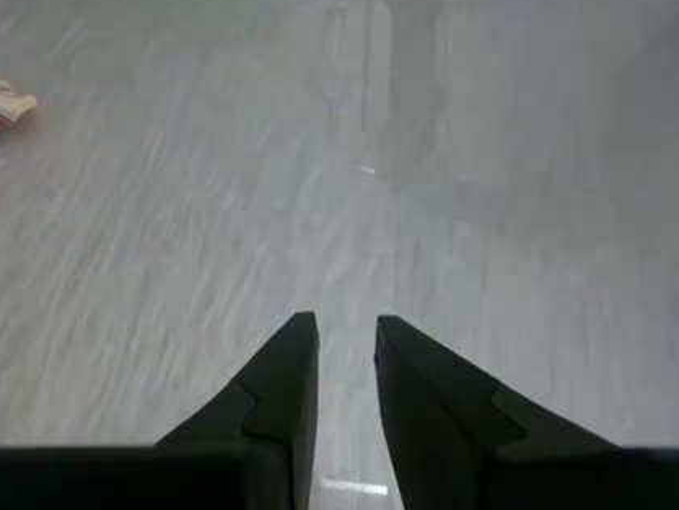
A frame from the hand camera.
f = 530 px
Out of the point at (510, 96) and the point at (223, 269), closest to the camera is the point at (223, 269).
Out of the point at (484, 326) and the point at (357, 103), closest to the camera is the point at (484, 326).
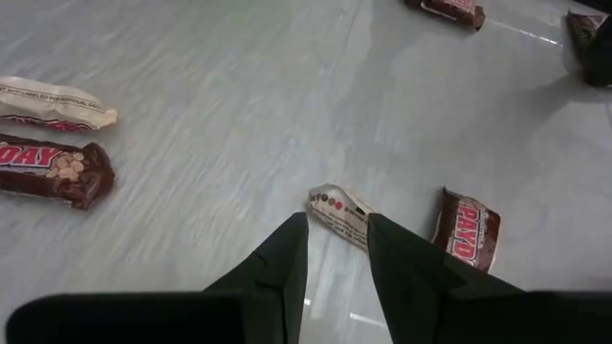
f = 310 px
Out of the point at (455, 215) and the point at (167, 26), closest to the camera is the point at (455, 215).
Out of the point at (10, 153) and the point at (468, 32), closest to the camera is the point at (10, 153).
